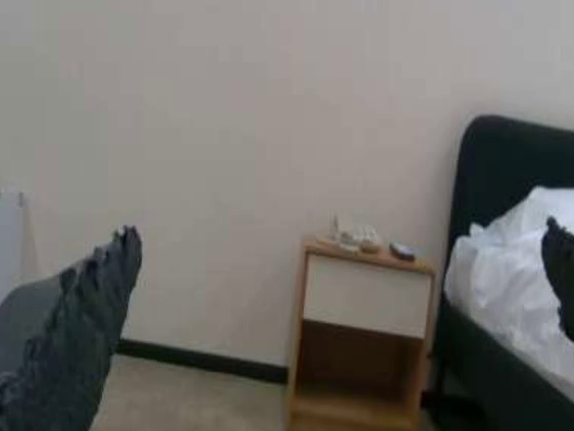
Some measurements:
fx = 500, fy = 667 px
(1) Depth of the point at (122, 55) from the viewer?
Solution: 1.76 meters
(2) Of the point at (549, 123) and the point at (132, 427), which lies nearer to the camera?
Solution: the point at (132, 427)
(3) What is the distance between the camera and the point at (251, 75)?
Solution: 1.75 meters
(4) Estimate how far from the lens the point at (545, 109) is.
Solution: 1.74 meters
(5) Calculate the distance from the point at (549, 123) to the point at (132, 427).
Solution: 1.57 meters
